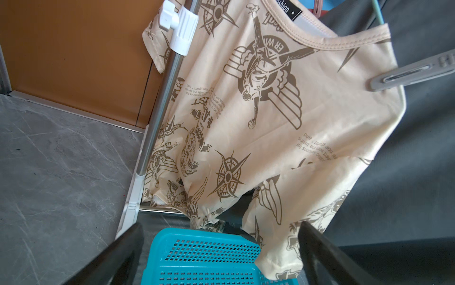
sideways offset of the cream printed t-shirt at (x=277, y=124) from fingertips (cm): 9.0 right
measured depth of the cream printed t-shirt (cm): 26.1
